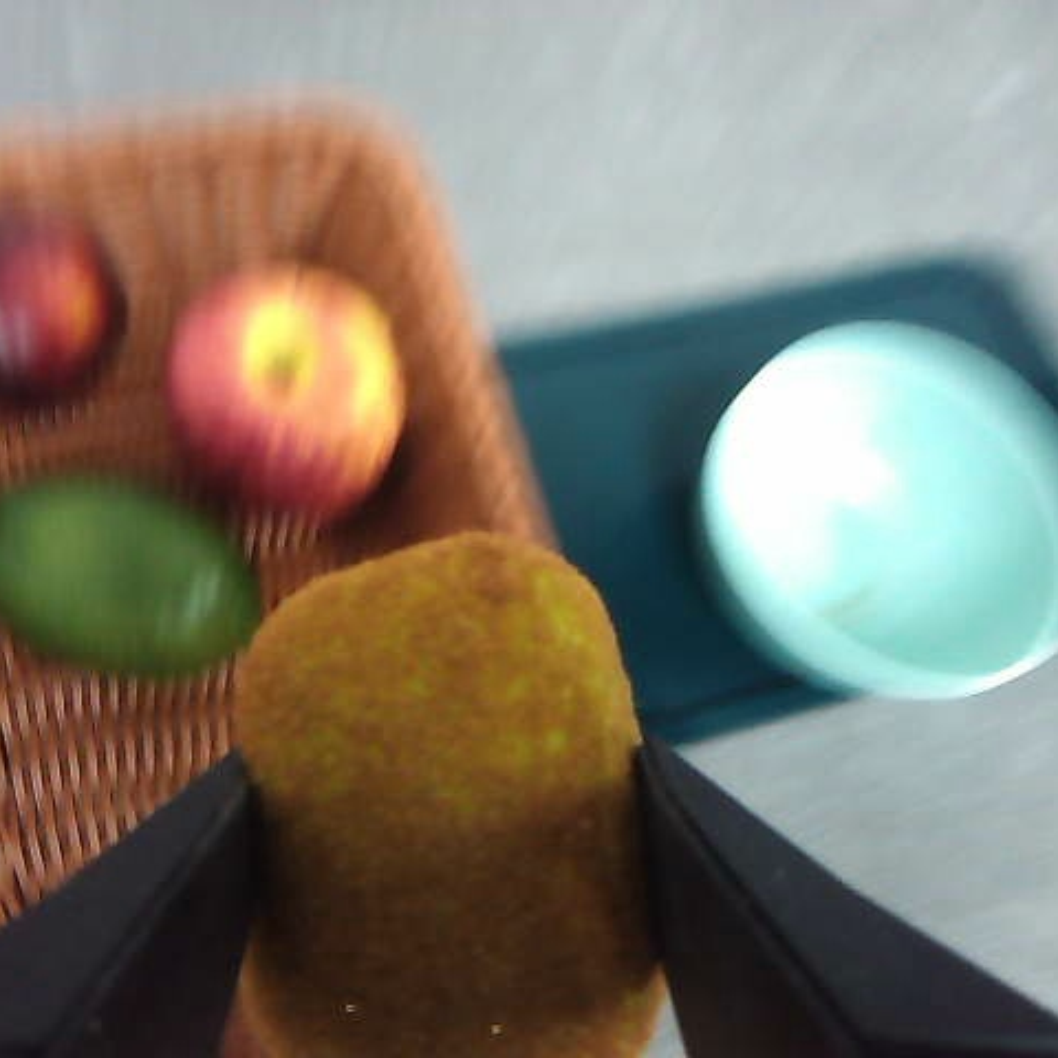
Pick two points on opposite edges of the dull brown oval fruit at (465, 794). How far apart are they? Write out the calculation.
Real span ≈ 4.0 cm
Edge pixels: (261, 797), (634, 793)
Span in the image = √((634 - 261)² + (797 - 793)²) = 373 px
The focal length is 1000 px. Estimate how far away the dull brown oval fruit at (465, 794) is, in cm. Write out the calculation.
Depth = focal length · real span / span in the image = 1000 · 4.0 / 373 = 10.7 cm
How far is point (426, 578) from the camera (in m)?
0.113
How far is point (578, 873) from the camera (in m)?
0.104
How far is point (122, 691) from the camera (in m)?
0.303
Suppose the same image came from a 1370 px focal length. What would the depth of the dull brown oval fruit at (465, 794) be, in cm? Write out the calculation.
Depth = focal length · real span / span in the image = 1370 · 4.0 / 373 = 14.7 cm
